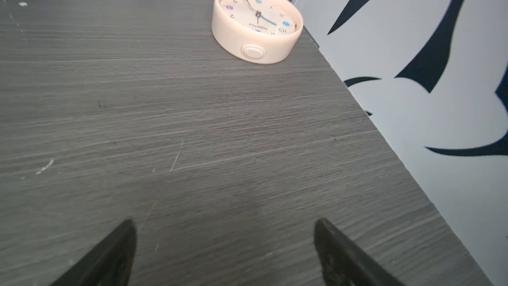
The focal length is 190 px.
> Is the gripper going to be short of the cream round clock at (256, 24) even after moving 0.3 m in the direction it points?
No
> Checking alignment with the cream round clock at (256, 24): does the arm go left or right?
Right
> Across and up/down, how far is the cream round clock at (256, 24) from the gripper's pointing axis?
Right: 0.029 m / up: 0.079 m
